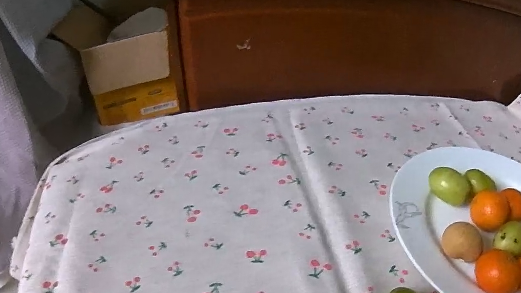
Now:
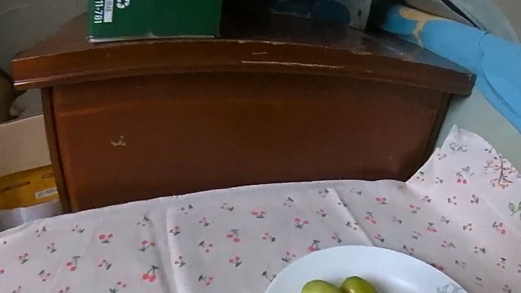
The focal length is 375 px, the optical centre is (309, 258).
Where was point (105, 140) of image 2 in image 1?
[231, 43]
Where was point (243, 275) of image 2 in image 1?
[370, 165]
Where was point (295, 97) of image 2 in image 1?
[410, 15]
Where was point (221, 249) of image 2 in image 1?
[347, 143]
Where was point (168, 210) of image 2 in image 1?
[291, 110]
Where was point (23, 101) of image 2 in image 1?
[122, 30]
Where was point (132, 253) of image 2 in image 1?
[259, 143]
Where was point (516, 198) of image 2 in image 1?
out of view
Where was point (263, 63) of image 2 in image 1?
out of view
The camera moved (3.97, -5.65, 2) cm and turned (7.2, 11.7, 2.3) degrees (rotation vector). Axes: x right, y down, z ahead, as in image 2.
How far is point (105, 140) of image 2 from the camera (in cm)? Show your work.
Match in image 1: (231, 43)
Lens distortion: too large to triangulate
Depth by eye: about 29.9 cm
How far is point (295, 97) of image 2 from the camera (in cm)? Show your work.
Match in image 1: (410, 15)
Lens distortion: too large to triangulate
Depth by eye: about 34.5 cm
